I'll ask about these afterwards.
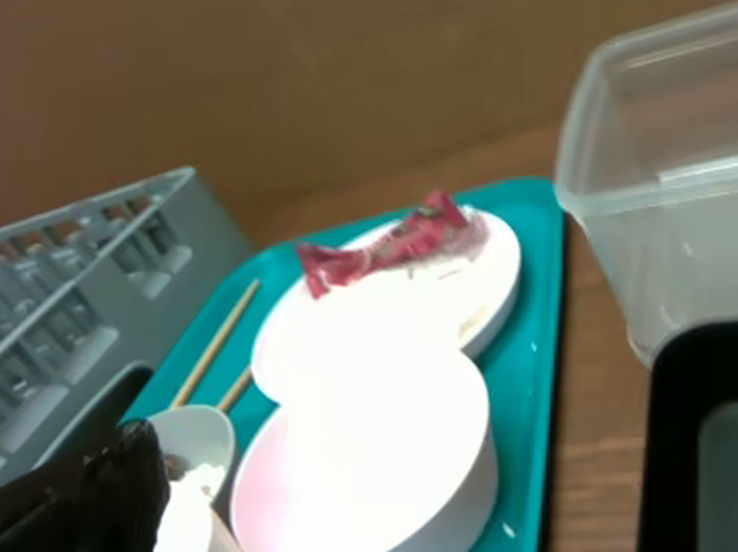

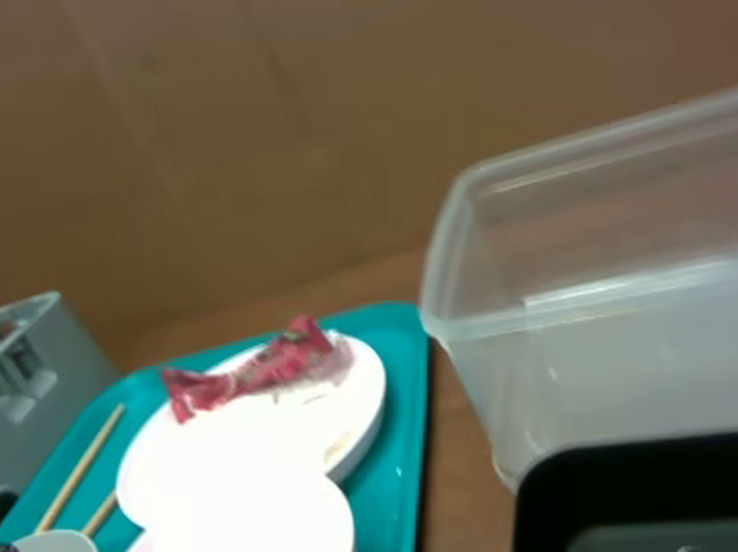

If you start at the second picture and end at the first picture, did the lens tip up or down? down
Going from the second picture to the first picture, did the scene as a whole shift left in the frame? no
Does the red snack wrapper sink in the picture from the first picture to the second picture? yes
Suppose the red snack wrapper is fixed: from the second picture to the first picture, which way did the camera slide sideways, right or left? left
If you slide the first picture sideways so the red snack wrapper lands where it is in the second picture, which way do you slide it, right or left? left
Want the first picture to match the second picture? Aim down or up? up
